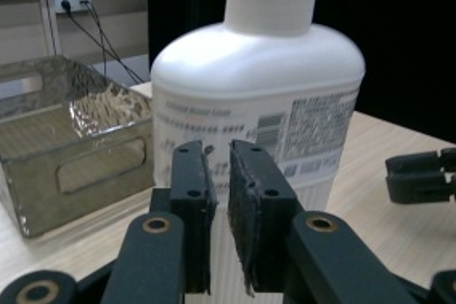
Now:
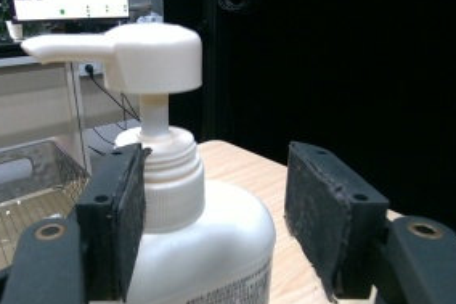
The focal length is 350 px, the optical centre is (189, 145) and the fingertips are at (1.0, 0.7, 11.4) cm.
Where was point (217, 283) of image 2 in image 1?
[319, 90]
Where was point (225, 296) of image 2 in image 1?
[322, 107]
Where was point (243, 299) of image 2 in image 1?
[333, 116]
